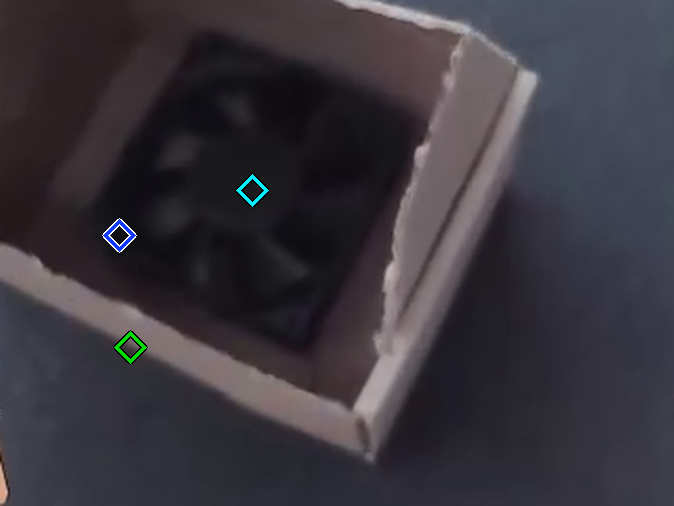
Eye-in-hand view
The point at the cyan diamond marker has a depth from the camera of 38.8cm.
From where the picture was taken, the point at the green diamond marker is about 40.2cm away.
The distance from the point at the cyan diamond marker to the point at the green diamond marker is 7.7cm.
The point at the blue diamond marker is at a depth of 39.3cm.
